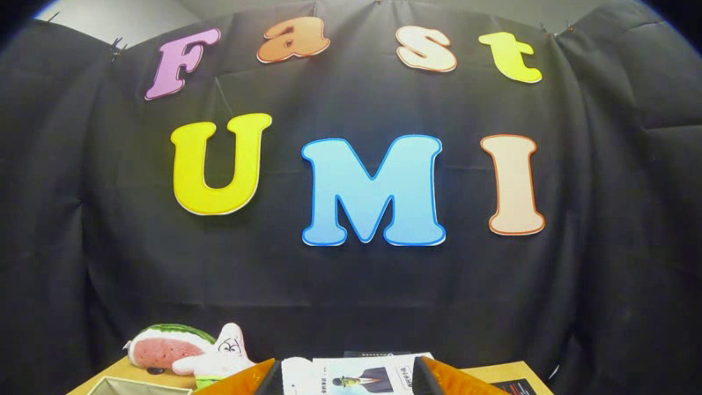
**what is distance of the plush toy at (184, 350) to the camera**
Around 20 inches

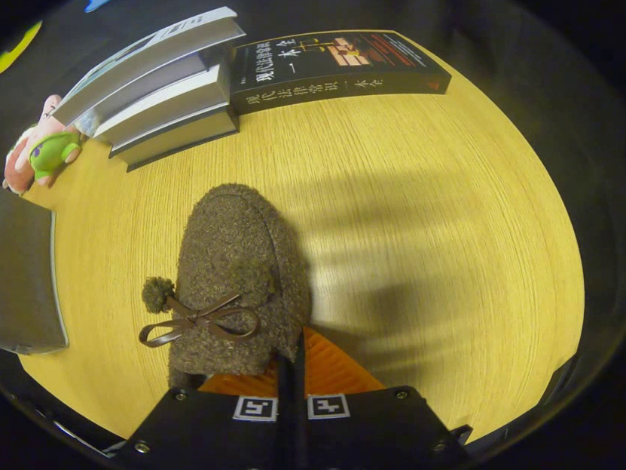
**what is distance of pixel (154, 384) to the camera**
Around 6 inches

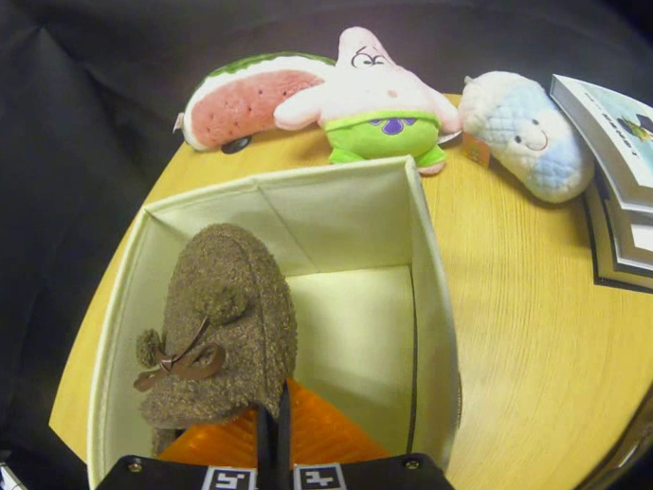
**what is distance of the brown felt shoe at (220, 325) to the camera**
Around 5 inches

